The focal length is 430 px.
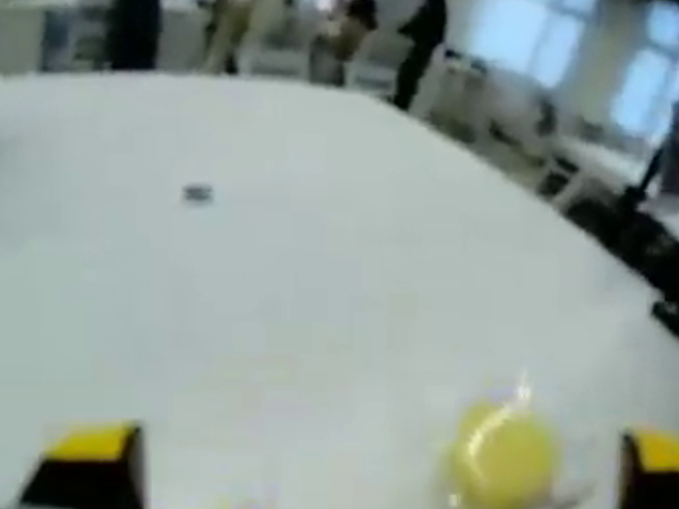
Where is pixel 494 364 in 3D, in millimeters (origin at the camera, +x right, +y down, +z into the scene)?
(143, 105, 371)

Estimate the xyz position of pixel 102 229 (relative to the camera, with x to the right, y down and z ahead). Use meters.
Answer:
(-0.236, -0.022, 0.372)

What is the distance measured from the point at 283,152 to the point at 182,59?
263.5cm

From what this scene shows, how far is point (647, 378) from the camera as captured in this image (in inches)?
16.00

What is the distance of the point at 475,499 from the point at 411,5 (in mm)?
6026

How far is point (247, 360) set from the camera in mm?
306

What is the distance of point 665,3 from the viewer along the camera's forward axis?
106.99 inches

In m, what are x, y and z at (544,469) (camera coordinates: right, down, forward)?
(0.134, 0.148, 0.235)

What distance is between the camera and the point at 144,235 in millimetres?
386

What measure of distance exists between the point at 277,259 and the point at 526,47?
481.1 cm

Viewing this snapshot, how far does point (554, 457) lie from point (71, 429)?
0.320 m

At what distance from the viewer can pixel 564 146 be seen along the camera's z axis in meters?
1.942

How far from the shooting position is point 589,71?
11.712 ft

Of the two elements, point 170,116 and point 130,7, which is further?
point 130,7

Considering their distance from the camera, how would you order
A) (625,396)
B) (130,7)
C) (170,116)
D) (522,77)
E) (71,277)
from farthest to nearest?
(522,77) > (130,7) > (170,116) > (625,396) > (71,277)

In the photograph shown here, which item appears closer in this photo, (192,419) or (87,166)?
(192,419)

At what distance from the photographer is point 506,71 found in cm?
429.5

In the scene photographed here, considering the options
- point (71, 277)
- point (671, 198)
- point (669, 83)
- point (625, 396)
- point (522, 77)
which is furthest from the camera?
point (522, 77)

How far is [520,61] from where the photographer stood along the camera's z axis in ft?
13.564

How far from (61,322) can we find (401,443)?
0.268 m

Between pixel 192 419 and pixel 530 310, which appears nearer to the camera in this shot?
pixel 192 419

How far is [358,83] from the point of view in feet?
9.261

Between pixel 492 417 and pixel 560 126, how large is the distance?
13.961 feet
